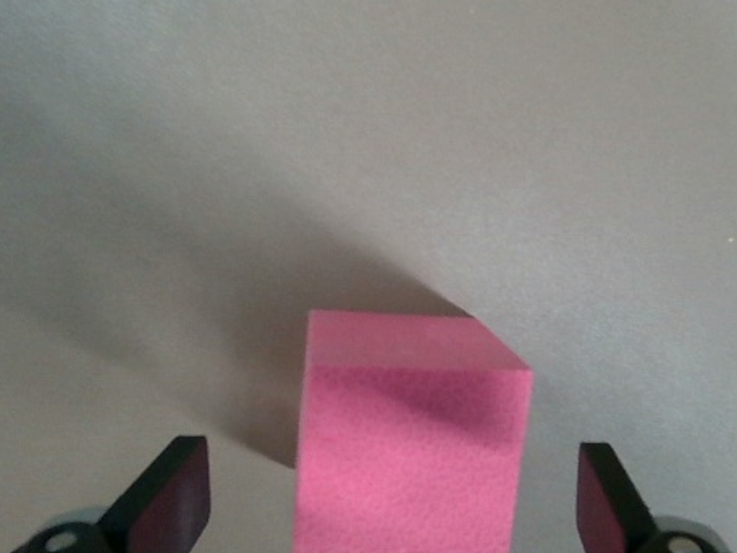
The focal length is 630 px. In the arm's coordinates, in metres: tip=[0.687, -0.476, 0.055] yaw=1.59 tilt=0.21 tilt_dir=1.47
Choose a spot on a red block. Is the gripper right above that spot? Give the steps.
Red block: pixel (408, 466)
Going straight down, the gripper lands at: (394, 473)
Gap right in the image ≈ 0.003 m
Gap up in the image ≈ 0.005 m
Image right, in the arm's axes = (cos(yaw), sin(yaw)) = (cos(1.59), sin(1.59)) = (-0.019, 1.000)
Image up, in the arm's axes = (-sin(yaw), cos(yaw)) = (-1.000, -0.019)
Move = gap right * image right + gap up * image up = 0.003 * (-0.019, 1.000) + 0.005 * (-1.000, -0.019) = (-0.005, 0.003) m
Target = tip + move = (0.687, -0.476) + (-0.005, 0.003) = (0.682, -0.473) m
Length of the move = sqrt((-0.005)^2 + 0.003^2) = 0.006 m
Lined up (within 0.02 m)? 0.006 < 0.02, so yes
